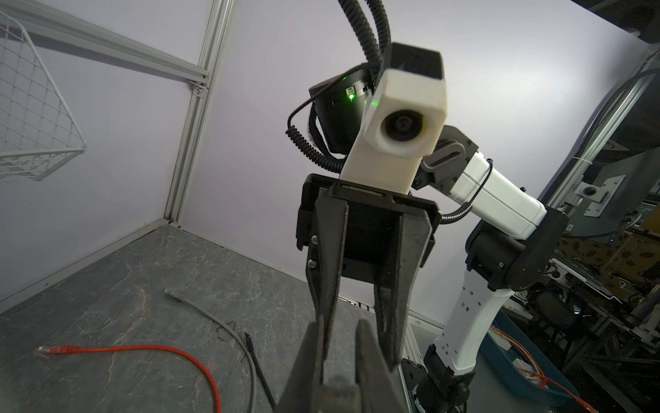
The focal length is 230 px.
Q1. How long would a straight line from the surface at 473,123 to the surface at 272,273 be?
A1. Roughly 70.0 centimetres

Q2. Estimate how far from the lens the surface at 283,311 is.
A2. Roughly 57.2 centimetres

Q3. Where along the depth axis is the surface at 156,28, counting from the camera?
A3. Roughly 44.2 centimetres

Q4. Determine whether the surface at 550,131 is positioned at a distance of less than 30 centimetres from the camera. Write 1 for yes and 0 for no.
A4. 0

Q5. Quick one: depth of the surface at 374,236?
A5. Roughly 16.7 centimetres

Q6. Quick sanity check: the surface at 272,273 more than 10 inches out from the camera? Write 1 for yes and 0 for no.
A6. 1

